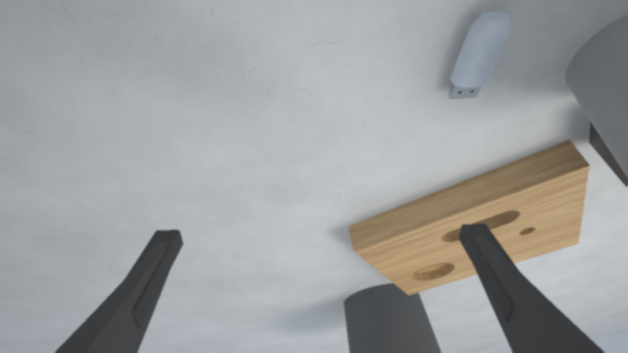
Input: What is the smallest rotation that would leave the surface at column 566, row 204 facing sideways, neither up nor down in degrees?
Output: around 90°
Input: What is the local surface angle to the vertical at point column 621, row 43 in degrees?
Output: around 6°
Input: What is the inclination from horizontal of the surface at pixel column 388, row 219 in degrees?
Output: around 90°
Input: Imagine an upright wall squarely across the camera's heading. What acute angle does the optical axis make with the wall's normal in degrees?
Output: around 38°
